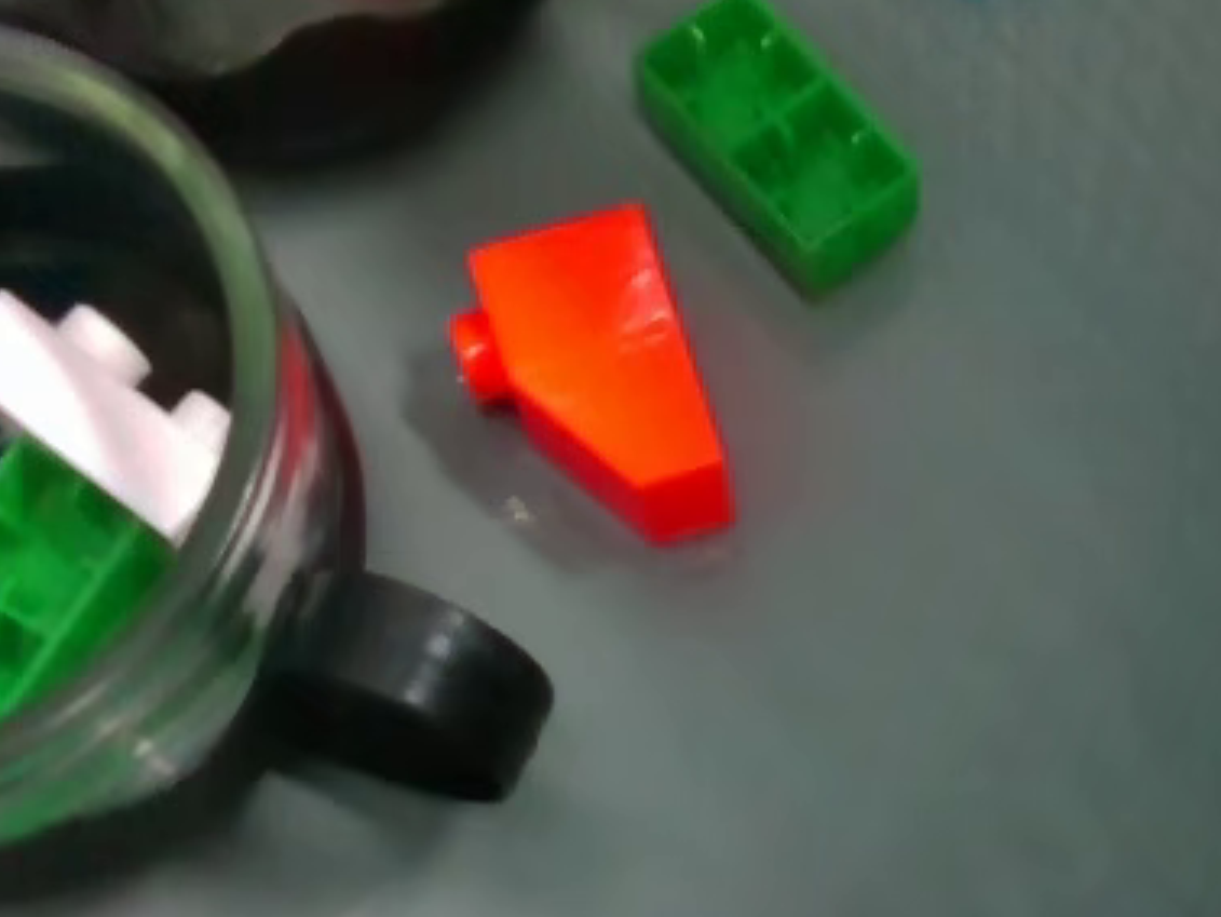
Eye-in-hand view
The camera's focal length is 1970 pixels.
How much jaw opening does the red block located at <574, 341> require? About 1.8 centimeters, judging by the image.
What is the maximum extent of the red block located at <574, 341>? It's 3.2 centimeters long.
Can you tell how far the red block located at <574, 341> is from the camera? 20.5 centimeters or so.
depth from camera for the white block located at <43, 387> It's roughly 19.3 centimeters from the lens.
